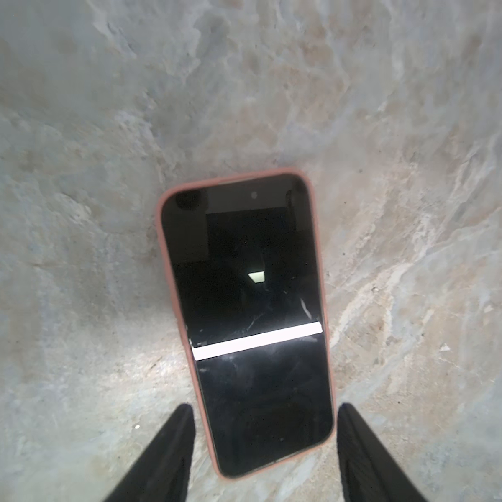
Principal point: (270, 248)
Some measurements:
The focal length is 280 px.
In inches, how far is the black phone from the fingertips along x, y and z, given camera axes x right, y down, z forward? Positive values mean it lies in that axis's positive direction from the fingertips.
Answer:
(-0.3, -1.0, 1.8)
